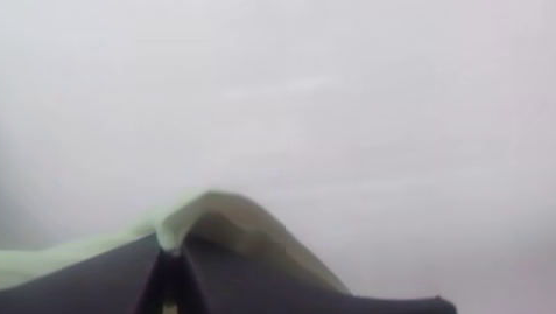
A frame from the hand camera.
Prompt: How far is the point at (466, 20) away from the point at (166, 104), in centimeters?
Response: About 41.4 centimeters apart.

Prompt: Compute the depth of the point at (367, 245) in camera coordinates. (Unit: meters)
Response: Estimated at 0.603 meters.

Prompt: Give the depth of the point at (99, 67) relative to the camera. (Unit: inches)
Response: I'd estimate 20.1 inches.

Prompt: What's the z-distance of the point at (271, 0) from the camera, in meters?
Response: Somewhere near 0.451 meters.

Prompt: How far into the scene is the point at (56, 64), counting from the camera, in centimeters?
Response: The camera is 51.4 centimeters from the point at (56, 64).

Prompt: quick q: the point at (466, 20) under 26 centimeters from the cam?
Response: No.

